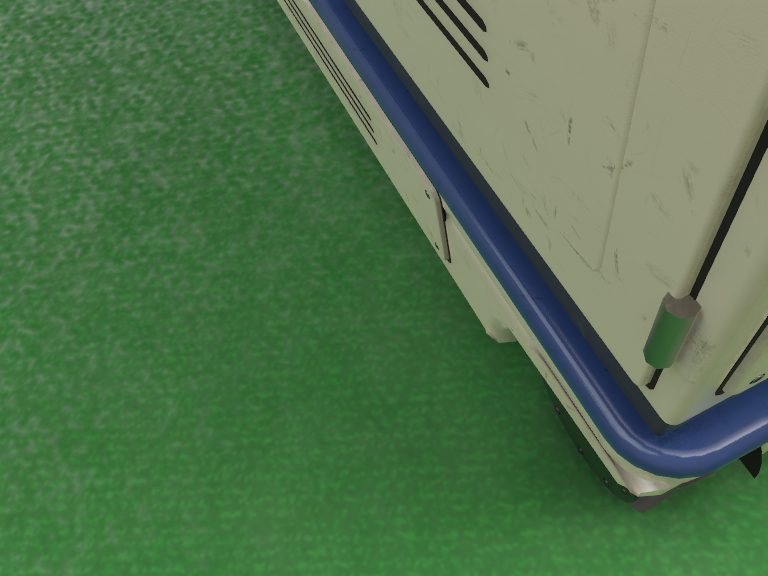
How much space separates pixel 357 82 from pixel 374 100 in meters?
0.02

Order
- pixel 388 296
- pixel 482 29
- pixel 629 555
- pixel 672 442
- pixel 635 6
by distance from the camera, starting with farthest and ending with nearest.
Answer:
1. pixel 388 296
2. pixel 629 555
3. pixel 672 442
4. pixel 482 29
5. pixel 635 6

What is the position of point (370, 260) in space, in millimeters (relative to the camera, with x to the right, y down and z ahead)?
(-9, -19, 498)

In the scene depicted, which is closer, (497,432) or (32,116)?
(497,432)

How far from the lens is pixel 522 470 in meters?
0.41

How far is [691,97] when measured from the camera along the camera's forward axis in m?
0.13

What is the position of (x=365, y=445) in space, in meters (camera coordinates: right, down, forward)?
(-0.011, 0.095, 0.436)

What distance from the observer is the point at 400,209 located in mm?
514

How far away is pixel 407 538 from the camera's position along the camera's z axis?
407 mm

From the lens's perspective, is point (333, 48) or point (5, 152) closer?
point (333, 48)

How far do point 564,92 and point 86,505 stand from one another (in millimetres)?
398

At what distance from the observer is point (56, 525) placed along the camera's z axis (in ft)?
1.46

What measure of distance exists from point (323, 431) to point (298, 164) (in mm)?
211

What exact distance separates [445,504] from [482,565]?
0.04 meters

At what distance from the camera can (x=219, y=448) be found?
45.0 centimetres

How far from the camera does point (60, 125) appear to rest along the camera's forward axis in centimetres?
61.0

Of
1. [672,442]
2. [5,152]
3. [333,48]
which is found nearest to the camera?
[672,442]

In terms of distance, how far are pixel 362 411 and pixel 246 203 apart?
7.44 inches

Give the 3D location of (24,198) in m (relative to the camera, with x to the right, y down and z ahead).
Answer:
(-0.287, -0.071, 0.577)

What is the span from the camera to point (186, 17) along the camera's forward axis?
650mm

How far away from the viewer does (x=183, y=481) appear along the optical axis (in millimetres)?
444

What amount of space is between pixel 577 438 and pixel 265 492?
0.607 ft

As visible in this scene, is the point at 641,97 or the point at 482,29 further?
the point at 482,29
